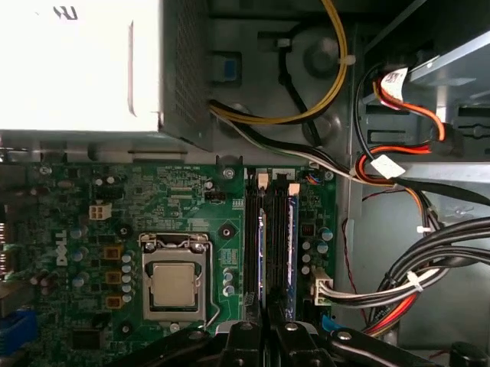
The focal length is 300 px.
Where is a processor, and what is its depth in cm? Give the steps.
Location: (174, 285)
Edge pixels: (173, 262), (173, 307)
Size in the image = 307 − 262 = 45 px
Physical size ≈ 3.4 cm
Depth = focal length × physical size / size in the image = 300 × 3.4 / 45 = 22.7 cm
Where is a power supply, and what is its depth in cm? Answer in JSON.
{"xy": [85, 69], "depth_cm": 7.6}
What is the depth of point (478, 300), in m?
0.25
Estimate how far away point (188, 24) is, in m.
0.12
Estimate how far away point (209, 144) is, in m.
0.21
